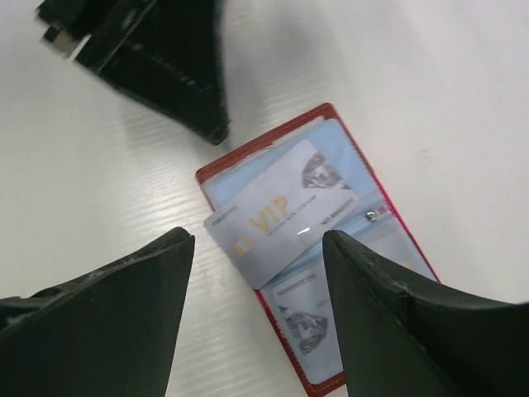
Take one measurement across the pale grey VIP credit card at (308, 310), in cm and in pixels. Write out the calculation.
Physical size ~ 6.2 cm
Edge pixels: (292, 277), (339, 371)
Size in the image = sqrt((339 - 292)**2 + (371 - 277)**2) = 105 px
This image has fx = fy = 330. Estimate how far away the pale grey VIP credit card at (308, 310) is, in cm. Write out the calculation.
Distance from the camera = focal length * physical size / size in the image = 330 * 6.2 / 105 = 19.5 cm
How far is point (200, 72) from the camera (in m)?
0.16
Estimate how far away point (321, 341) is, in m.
0.19
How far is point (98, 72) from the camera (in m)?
0.14
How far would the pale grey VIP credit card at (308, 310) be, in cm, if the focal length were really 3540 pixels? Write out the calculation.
Distance from the camera = focal length * physical size / size in the image = 3540 * 6.2 / 105 = 209.0 cm
